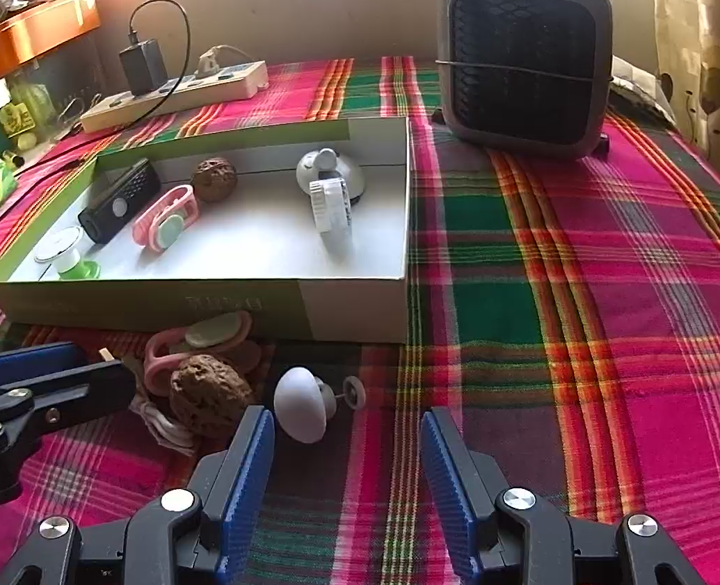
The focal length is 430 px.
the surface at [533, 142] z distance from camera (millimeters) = 255
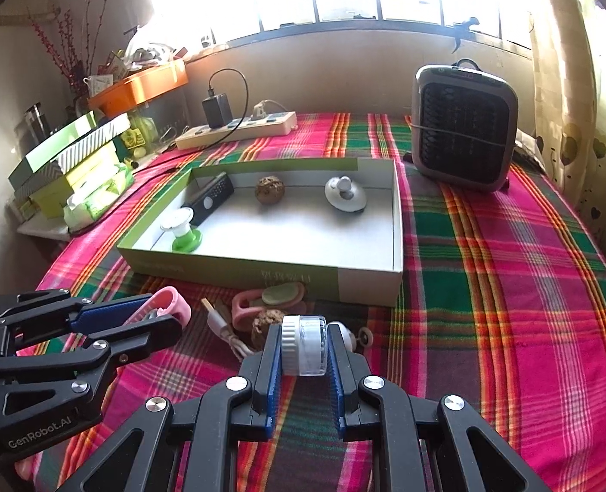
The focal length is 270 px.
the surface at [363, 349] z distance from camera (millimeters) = 144
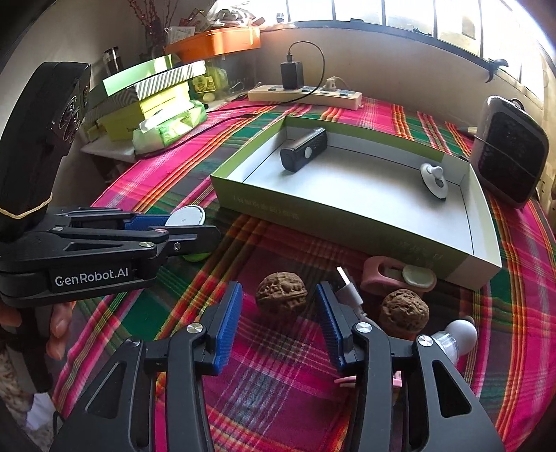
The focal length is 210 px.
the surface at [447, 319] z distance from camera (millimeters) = 102
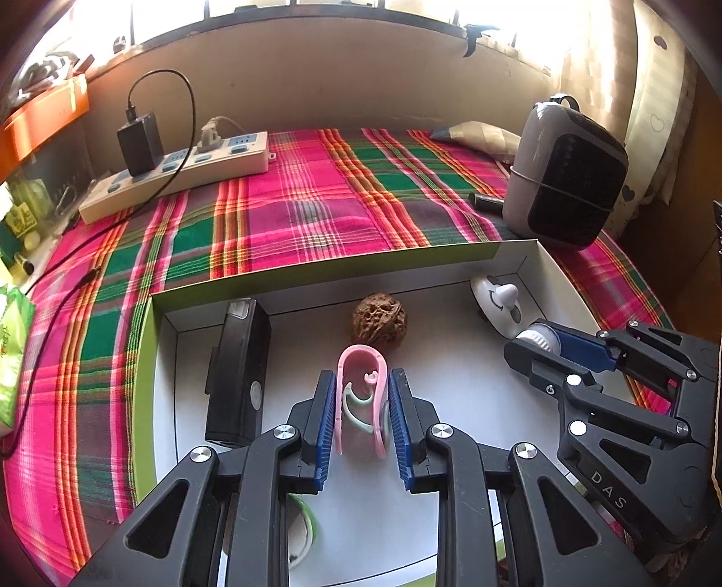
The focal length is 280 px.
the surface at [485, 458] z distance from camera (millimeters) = 67
